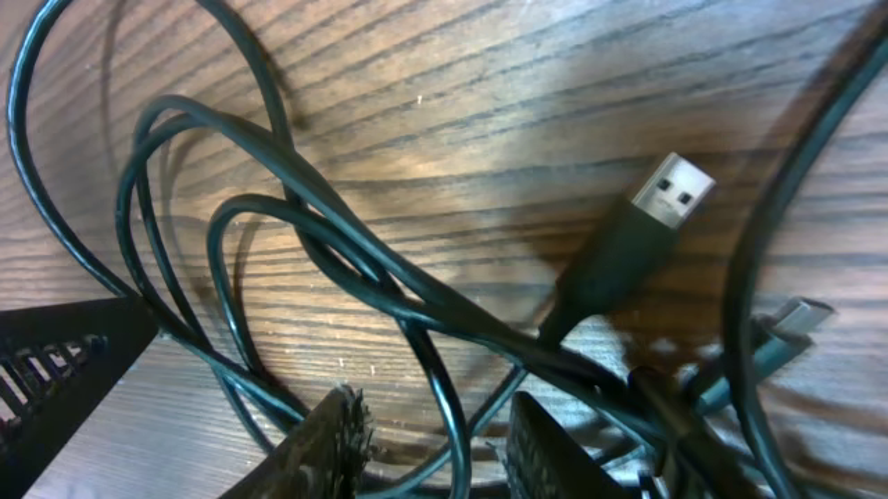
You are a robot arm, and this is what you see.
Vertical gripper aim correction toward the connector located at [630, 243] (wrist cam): up
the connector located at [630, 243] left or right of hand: right
